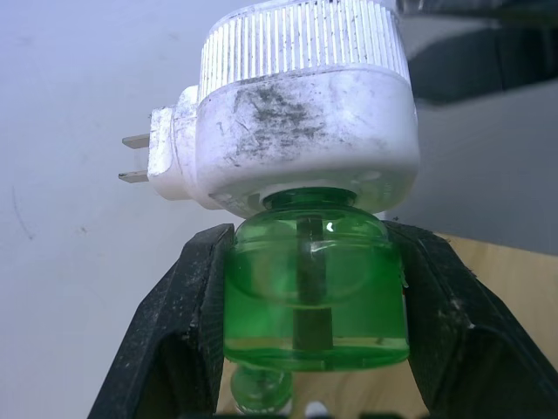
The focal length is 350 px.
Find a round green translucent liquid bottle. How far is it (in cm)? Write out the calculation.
Location: (342, 270)
Edge pixels: (226, 279), (402, 279)
Span in pixels = 402 - 226 = 176 px
True span ≈ 3.9 cm
Distance from the camera = focal length * true span / span in pixels = 350 * 3.9 / 176 = 7.8 cm
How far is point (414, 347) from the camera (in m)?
0.07
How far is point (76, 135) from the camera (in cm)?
19.8
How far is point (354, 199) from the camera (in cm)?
8.7
